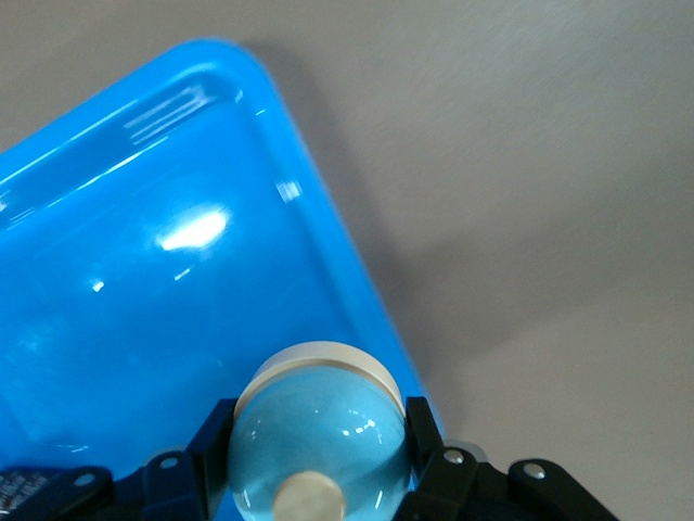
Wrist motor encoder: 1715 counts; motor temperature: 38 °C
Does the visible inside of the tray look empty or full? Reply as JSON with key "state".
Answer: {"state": "empty"}
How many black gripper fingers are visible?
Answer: Two fingers
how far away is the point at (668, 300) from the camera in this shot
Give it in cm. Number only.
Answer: 23.0
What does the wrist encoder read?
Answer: The wrist encoder reads 1715 counts.
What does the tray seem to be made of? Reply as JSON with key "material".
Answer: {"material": "plastic"}
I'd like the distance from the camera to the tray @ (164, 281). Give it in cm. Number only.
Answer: 25.3
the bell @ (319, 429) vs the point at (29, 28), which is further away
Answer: point at (29, 28)
